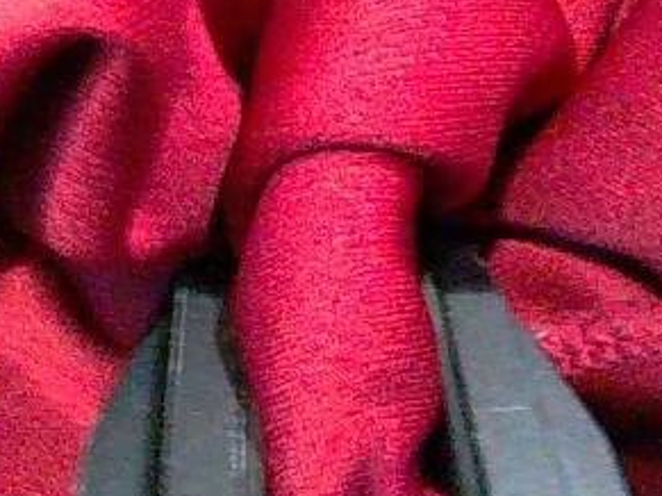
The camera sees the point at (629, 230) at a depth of nine centimetres.
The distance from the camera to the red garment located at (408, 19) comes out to eight centimetres.
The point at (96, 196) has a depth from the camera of eight centimetres.
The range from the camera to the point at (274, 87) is eight centimetres.
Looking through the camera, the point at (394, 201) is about eight centimetres away.
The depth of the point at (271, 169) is eight centimetres.
